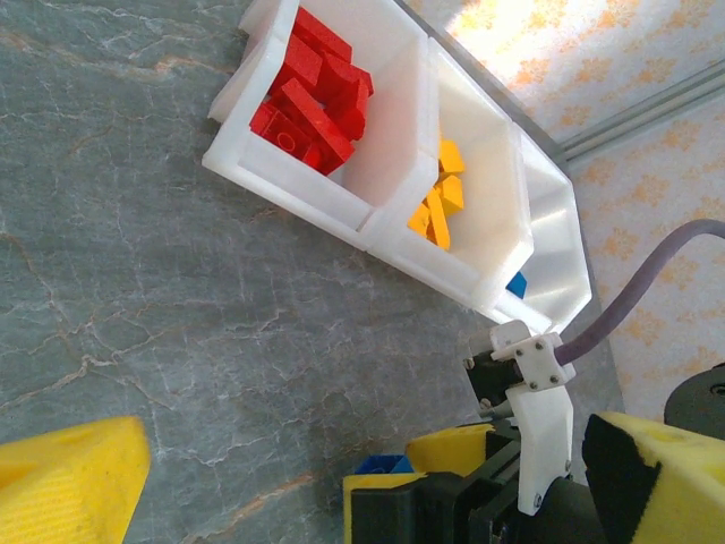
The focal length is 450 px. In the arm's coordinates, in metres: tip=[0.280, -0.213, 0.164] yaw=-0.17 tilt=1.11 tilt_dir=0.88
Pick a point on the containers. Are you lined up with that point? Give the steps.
Containers: at (296, 198)
Spot straight below the gripper: (121, 460)
Error right in the image: about 0.057 m
Error up in the image: about 0.144 m
Image right, in the arm's axes = (cos(yaw), sin(yaw)) = (cos(-0.17), sin(-0.17)) = (0.986, -0.169)
Image up, in the arm's axes = (-sin(yaw), cos(yaw)) = (0.169, 0.986)
Move = error right * image right + error up * image up = 0.057 * (0.986, -0.169) + 0.144 * (0.169, 0.986) = (0.081, 0.132) m
New position = tip + move = (0.280, -0.213) + (0.081, 0.132) = (0.361, -0.081) m
Length of the move = sqrt(0.081^2 + 0.132^2) = 0.155 m
Lined up (within 0.02 m)? 0.155 >= 0.02, so no
